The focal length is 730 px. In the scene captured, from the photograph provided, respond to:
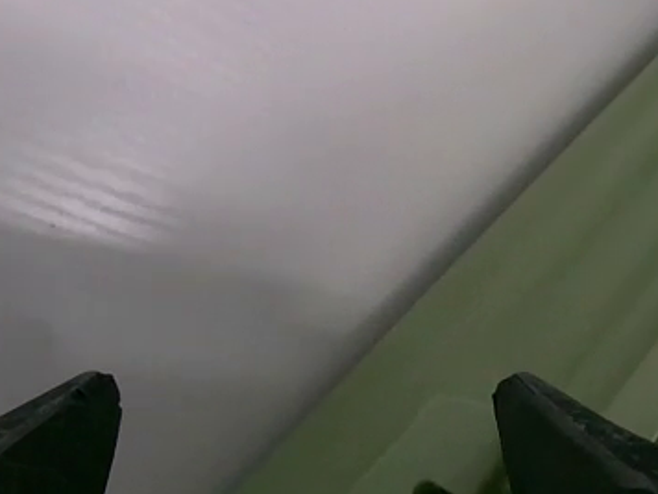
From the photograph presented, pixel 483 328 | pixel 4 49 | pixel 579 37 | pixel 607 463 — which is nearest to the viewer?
pixel 607 463

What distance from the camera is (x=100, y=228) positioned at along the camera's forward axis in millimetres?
185

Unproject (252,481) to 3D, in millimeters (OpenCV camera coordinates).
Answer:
(-23, 71, 214)

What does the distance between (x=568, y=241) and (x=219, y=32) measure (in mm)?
120

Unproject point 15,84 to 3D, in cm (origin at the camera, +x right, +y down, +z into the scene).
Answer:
(-7.2, -3.7, 16.9)

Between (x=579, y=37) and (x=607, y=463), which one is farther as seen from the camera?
(x=579, y=37)

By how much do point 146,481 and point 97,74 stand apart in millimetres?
111

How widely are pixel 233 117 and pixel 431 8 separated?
82 millimetres

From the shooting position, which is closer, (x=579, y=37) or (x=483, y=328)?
(x=483, y=328)

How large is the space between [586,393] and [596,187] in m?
0.09

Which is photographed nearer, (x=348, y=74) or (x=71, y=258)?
(x=71, y=258)

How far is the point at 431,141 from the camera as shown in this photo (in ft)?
0.82

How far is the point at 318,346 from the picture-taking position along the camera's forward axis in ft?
0.76

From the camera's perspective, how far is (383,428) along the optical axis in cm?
19.8

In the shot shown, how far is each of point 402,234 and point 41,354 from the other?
0.12 meters

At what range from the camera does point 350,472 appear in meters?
0.19

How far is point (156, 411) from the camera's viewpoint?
0.660 feet

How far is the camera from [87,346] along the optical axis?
0.614 ft

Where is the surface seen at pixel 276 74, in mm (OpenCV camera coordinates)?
(-15, -49, 210)

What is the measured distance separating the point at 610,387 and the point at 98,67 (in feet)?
0.48

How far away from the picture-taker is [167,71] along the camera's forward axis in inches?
7.51

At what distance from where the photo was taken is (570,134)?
0.29 m

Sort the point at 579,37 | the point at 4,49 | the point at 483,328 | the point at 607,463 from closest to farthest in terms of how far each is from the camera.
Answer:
the point at 607,463 < the point at 4,49 < the point at 483,328 < the point at 579,37
